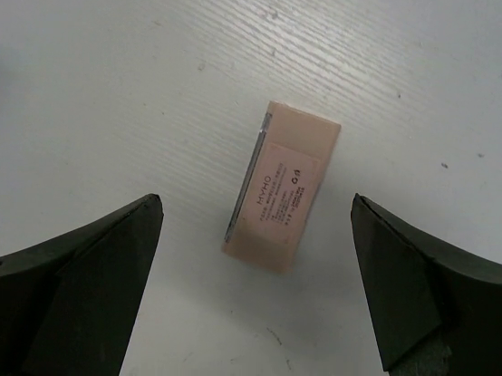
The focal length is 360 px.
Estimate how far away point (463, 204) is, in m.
0.22
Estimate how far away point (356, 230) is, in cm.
14.2
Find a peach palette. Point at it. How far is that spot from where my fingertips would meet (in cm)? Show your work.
Where the fingertips would meet: at (256, 203), depth: about 14.9 cm
Peach palette: at (282, 184), depth: about 22.3 cm
Ahead = object depth - fingertip depth = 22.3 - 14.9 = 7.4 cm
Right of the fingertips: about 1.3 cm
Down from the fingertips: about -0.4 cm
Straight-line distance = sqrt(ahead^2 + right^2 + down^2) = sqrt(7.4^2 + 1.3^2 + (-0.4)^2) = 7.5 cm
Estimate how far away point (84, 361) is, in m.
0.09
